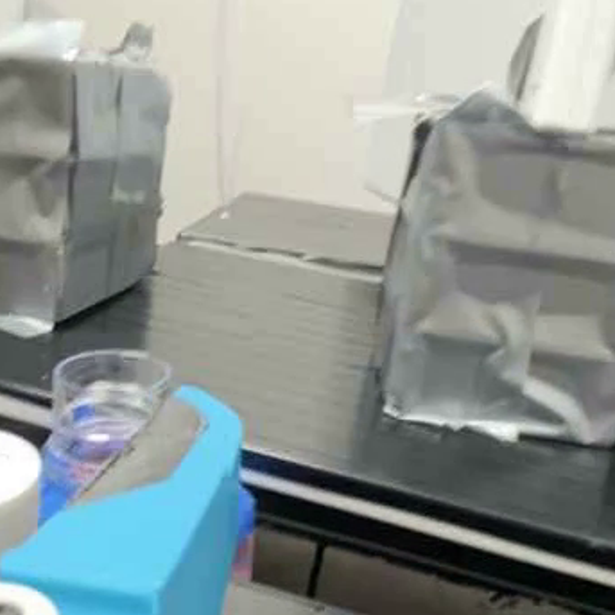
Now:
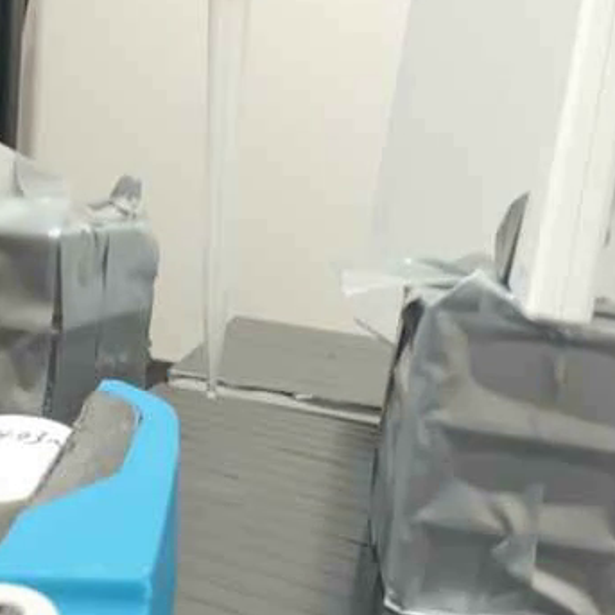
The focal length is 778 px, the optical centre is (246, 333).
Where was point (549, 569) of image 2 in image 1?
[540, 376]
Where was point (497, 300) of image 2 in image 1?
[505, 110]
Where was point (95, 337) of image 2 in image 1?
[111, 172]
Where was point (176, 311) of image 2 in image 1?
[183, 196]
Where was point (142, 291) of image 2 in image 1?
[155, 133]
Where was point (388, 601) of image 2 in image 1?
[388, 408]
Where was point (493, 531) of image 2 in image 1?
[490, 341]
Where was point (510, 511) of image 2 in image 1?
[506, 321]
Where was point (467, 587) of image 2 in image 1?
[462, 395]
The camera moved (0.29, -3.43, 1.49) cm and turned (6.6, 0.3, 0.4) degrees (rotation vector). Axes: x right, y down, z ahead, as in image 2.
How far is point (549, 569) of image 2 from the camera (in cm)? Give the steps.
In image 1: (540, 376)
Lens distortion: small
Corrected for the turn = (540, 376) rotated by (-6.6, -0.3, -0.4) degrees = (540, 465)
Parallax in y = 465 - 569 = -104 px
Pixels from centre = 465 - 333 = 132 px
Depth = (focal length * move down - pixels from centre * move ahead) / parallax = (778 * (-3.43) - 132 * 1.49) / (-104) = (-2668.54 - 196.68) / (-104) = -2865.22 / (-104) = 27.6 cm
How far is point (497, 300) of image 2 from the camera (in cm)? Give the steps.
In image 1: (505, 110)
Lens distortion: small
Corrected for the turn = (505, 110) rotated by (-6.6, -0.3, -0.4) degrees = (493, 203)
Parallax in y = 203 - 300 = -97 px
Pixels from centre = 203 - 333 = -130 px
Depth = (focal length * move down - pixels from centre * move ahead) / parallax = (778 * (-3.43) - (-130) * 1.49) / (-97) = (-2668.54 - (-193.7)) / (-97) = -2474.84 / (-97) = 25.5 cm
